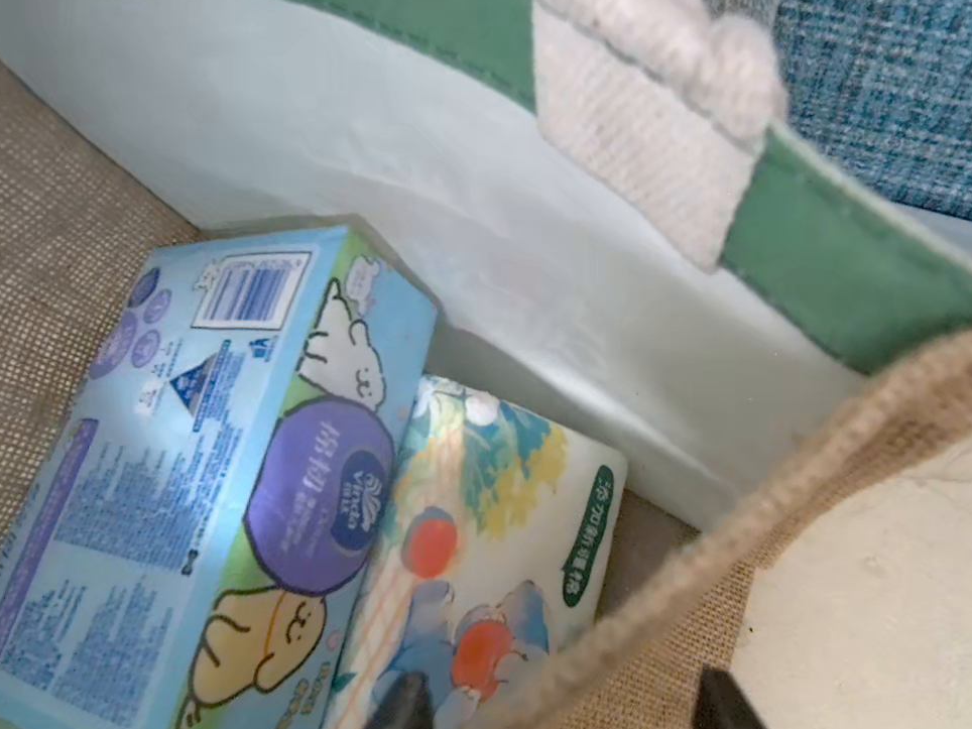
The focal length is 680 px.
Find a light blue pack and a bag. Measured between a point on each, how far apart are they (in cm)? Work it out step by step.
Light blue pack: pixel (173, 582), depth ~ 17.8 cm
Bag: pixel (12, 35), depth ~ 16.6 cm
Difference across the image ~ 13.3 cm
Depth difference = 17.8 - 16.6 = 1.2 cm
Total distance = sqrt(difference across the image**2 + depth difference**2) = sqrt(13.3**2 + 1.2**2) = 13.4 cm
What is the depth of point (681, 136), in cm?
9.6
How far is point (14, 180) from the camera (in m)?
0.19
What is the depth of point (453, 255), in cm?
19.1
